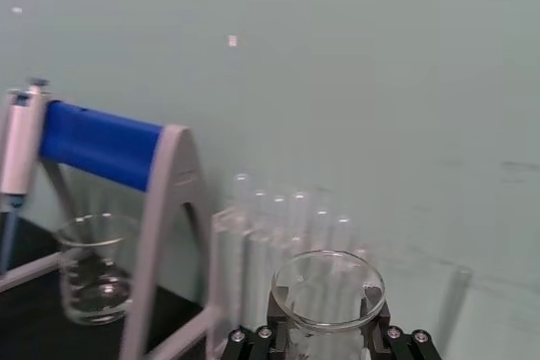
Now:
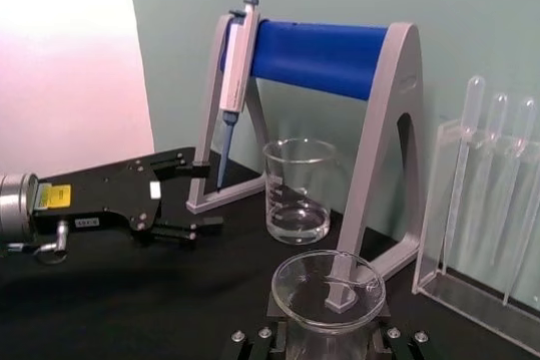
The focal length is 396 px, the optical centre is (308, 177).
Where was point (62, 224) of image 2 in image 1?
out of view
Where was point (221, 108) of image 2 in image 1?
[3, 190]
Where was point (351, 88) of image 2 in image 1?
[131, 177]
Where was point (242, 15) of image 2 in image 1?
[26, 97]
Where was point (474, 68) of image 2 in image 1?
[251, 159]
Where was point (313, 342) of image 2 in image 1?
moved
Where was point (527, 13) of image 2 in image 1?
[284, 119]
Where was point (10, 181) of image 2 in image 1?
out of view
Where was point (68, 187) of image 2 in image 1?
out of view
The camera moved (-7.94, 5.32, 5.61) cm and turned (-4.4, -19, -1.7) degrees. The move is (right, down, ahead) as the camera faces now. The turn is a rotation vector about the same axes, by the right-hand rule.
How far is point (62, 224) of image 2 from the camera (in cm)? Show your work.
Same point in image 1: out of view, so can't triangulate
Estimated depth ≈ 31.6 cm
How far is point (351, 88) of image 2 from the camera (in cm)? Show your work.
Same point in image 1: (131, 177)
Lens distortion: small
Without the rotation = (131, 177) rotated by (4.4, 19, 1.7) degrees = (273, 145)
Parallax in x = 273 - 351 = -78 px
Pixels from centre = 273 - 308 = -35 px
Depth = (focal length · move right - pixels from centre · move ahead) / parallax = (396 · (-7.94) - (-35) · 5.61) / (-78) = (-3144.24 - (-196.35)) / (-78) = -2947.89 / (-78) = 37.8 cm
